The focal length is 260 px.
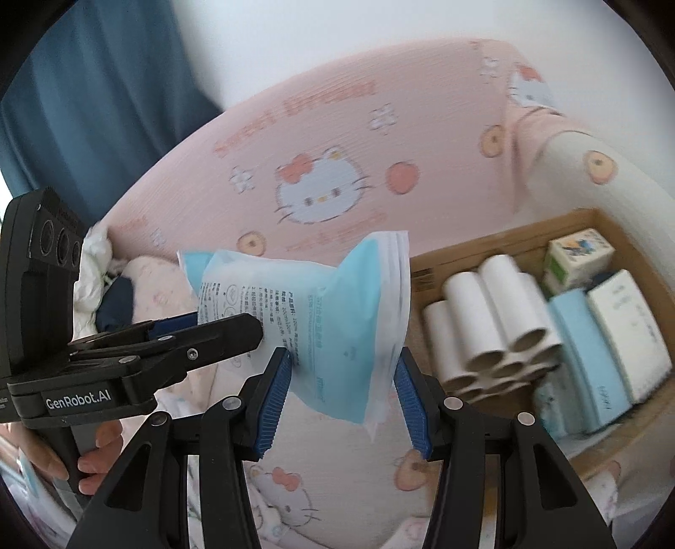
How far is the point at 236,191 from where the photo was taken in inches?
18.77

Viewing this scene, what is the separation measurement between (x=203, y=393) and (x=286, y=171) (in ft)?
1.593

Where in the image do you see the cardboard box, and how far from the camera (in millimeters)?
(506, 236), 233 millimeters

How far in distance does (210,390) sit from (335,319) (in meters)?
0.502

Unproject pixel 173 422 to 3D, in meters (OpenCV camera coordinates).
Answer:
(-0.056, 0.046, 0.066)

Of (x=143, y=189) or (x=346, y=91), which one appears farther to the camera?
(x=143, y=189)

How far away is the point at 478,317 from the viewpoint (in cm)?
22.5

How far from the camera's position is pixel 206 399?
46.7 cm

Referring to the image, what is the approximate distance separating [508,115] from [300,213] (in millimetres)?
447

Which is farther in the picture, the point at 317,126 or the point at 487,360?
the point at 317,126

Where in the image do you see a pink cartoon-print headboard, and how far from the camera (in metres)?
[337,148], 0.410 metres

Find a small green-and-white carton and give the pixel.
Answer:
(578, 253)

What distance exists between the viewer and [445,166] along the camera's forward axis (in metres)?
0.405

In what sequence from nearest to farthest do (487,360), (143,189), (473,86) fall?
(487,360)
(473,86)
(143,189)

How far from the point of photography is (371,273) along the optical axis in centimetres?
12.0

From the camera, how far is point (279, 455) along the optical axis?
0.379 m

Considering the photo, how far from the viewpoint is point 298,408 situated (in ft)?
1.425

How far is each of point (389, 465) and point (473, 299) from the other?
0.284 metres

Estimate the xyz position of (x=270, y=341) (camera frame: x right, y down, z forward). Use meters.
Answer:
(-0.036, 0.029, 0.136)

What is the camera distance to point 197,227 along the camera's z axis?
53.4cm
